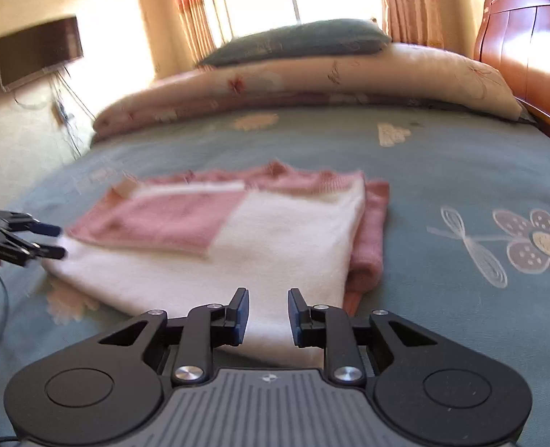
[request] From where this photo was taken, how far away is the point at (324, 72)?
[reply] 681 mm
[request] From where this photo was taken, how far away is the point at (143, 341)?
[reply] 65 mm
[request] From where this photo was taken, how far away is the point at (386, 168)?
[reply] 366 mm
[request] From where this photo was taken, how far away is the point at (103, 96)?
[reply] 1671 mm
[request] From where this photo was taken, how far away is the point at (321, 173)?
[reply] 362 mm
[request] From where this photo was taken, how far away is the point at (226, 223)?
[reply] 292 mm
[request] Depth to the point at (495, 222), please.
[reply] 235 mm
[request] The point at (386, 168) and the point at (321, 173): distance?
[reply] 101 mm
